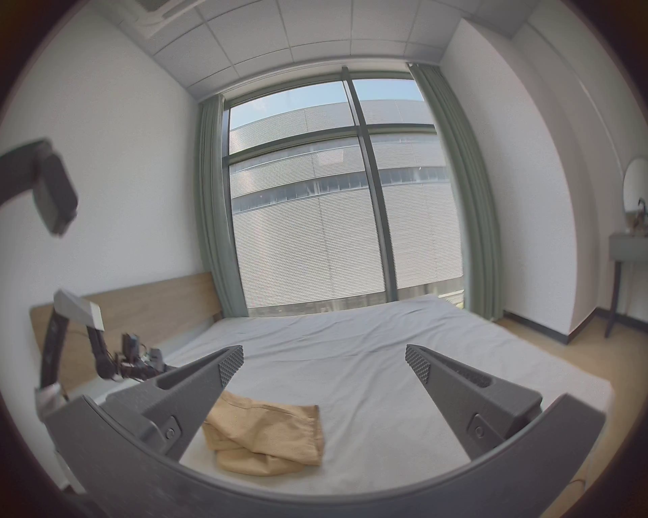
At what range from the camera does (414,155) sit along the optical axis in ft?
4.62

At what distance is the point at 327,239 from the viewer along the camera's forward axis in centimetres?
159.2

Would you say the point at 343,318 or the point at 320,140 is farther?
the point at 320,140

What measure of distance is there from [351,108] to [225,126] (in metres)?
1.46

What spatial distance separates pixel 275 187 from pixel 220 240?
726 millimetres

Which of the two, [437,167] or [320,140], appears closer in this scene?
[437,167]

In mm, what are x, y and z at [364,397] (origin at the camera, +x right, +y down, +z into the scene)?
(136, 465, 487)

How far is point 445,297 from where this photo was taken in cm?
139.4

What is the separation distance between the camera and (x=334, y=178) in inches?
61.89

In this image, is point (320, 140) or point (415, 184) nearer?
point (415, 184)

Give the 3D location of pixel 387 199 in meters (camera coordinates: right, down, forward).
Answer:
(0.556, -0.528, 1.438)

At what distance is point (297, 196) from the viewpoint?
5.240 ft

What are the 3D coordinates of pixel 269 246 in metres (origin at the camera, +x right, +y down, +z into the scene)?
(-0.516, -0.121, 1.627)

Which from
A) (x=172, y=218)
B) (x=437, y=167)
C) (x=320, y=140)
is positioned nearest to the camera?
(x=172, y=218)

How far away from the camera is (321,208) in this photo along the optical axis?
5.206 feet

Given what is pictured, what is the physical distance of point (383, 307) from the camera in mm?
1297

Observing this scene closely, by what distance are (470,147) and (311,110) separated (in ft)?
5.51

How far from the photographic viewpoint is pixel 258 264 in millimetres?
1637

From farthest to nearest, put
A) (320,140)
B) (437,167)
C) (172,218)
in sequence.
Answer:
(320,140) → (437,167) → (172,218)

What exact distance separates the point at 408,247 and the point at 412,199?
1.431ft

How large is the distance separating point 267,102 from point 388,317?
8.377ft

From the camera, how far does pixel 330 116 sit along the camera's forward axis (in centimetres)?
154.8

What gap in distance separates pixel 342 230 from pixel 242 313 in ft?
4.03
